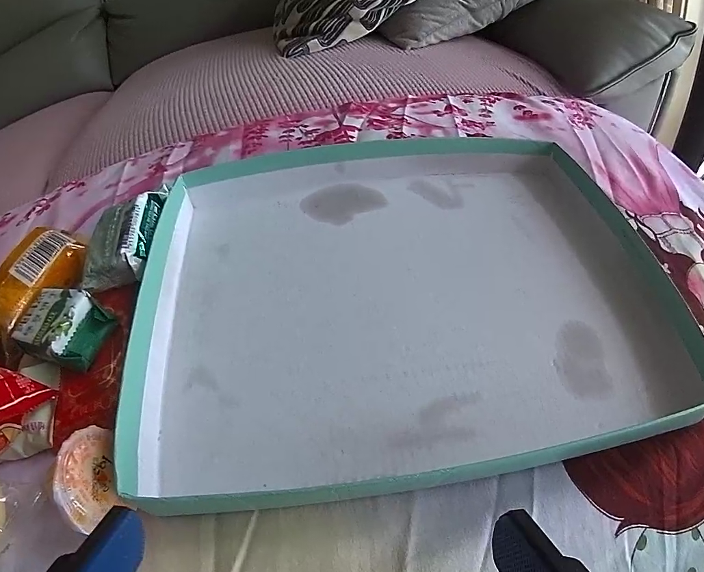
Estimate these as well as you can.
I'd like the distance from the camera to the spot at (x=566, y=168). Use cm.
around 29.6 centimetres
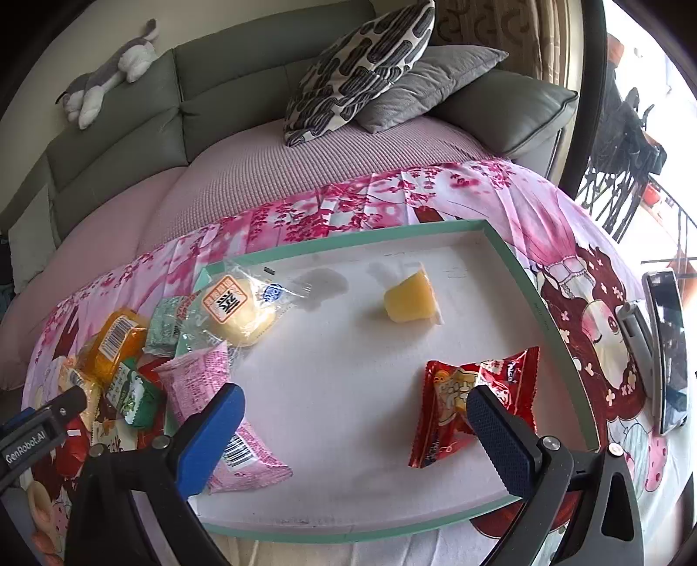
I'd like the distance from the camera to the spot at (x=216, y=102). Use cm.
around 61.4 centimetres
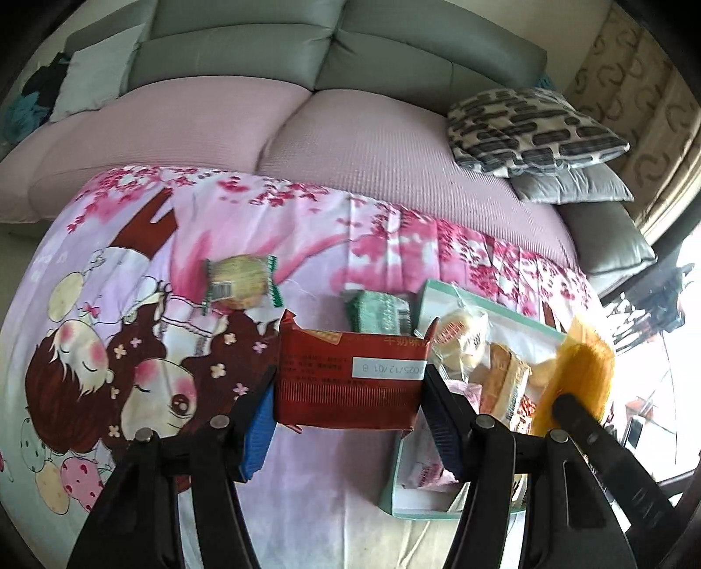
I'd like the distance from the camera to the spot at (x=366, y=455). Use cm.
around 20.2 centimetres
